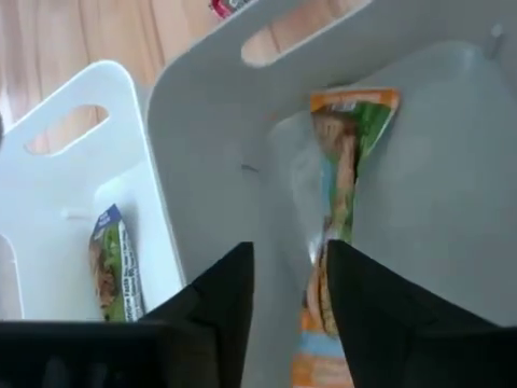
Q: Say someone nudges the grey-white bin at (452,216) straight away from the middle of the picture. Would it slide left or right?
A: Right.
Q: Taking min over x of the image's centre point and the grey-white bin at (452,216), which would be picked, the centre or the object?
A: The centre.
